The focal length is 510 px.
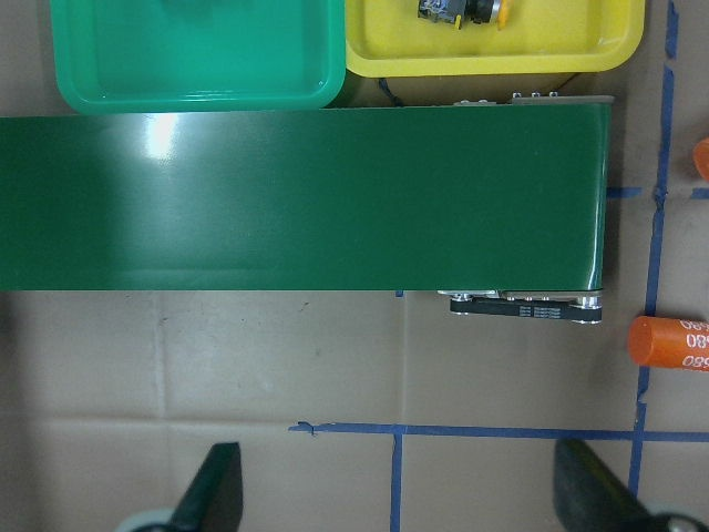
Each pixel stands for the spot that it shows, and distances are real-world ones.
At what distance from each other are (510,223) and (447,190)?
0.06 meters

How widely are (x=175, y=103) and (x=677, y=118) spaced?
0.46m

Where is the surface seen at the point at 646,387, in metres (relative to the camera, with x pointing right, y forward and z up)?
(0.282, 0.504, -0.123)

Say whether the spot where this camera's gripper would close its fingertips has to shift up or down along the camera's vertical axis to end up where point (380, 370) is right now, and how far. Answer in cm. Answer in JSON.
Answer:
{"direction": "down", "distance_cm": 4.9}

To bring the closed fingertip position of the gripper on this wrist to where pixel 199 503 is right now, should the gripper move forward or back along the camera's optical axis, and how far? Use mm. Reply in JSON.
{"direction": "back", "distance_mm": 48}

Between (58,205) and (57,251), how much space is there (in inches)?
1.54

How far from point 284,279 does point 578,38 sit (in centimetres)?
33.9

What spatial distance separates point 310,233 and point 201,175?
0.10 meters

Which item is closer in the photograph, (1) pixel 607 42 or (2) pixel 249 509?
(1) pixel 607 42

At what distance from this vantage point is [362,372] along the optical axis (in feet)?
1.70

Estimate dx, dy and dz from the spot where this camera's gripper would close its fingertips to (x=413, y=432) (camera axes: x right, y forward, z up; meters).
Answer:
(0.043, 0.363, -0.114)

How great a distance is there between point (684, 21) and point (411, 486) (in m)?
0.51

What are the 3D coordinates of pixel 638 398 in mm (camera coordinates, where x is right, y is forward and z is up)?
(275, 507, -135)

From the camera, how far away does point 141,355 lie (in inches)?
20.73

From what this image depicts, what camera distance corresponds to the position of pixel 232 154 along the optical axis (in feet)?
1.37

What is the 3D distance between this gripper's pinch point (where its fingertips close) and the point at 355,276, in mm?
272

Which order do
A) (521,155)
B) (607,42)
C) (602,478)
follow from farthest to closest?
(607,42)
(521,155)
(602,478)

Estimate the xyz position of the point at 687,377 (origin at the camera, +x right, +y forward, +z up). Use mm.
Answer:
(321, 501, -113)

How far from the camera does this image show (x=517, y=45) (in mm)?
463

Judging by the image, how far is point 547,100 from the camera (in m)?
0.40

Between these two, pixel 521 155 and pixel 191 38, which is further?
pixel 191 38

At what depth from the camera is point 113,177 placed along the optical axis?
42.6 cm

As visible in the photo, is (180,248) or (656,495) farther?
(656,495)

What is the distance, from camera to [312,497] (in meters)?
0.54

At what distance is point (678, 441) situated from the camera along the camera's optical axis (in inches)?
20.12

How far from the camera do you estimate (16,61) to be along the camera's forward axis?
490 millimetres

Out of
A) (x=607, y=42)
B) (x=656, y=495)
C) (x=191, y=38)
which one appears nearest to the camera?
(x=607, y=42)
